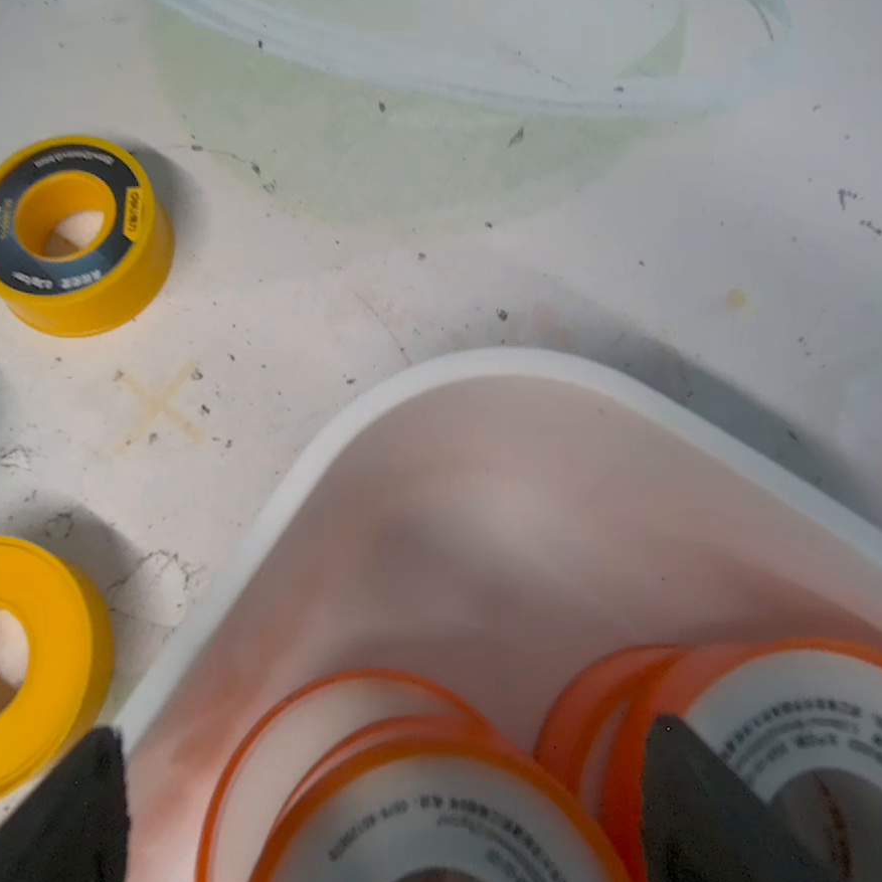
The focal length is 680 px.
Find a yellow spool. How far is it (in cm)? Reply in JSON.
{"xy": [77, 291], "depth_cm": 18.9}
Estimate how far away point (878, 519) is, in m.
0.189
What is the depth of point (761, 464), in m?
0.133
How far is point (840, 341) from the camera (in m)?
0.207
